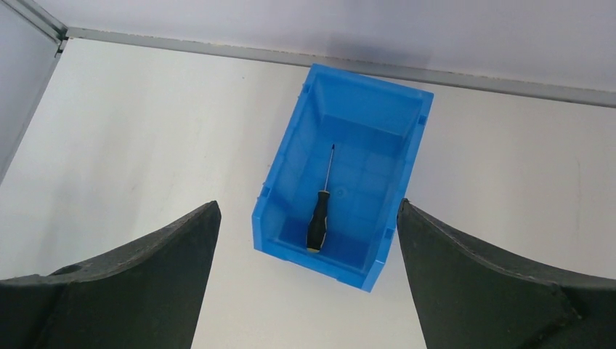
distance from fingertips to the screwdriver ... 0.281 m
